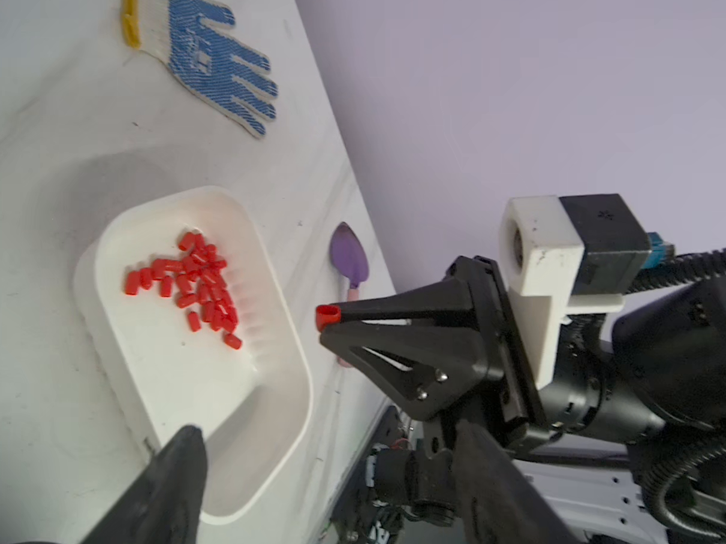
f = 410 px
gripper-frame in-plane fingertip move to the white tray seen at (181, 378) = left: 5.7 inches / down: 8.0 inches
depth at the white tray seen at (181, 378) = 14.7 inches
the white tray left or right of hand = left
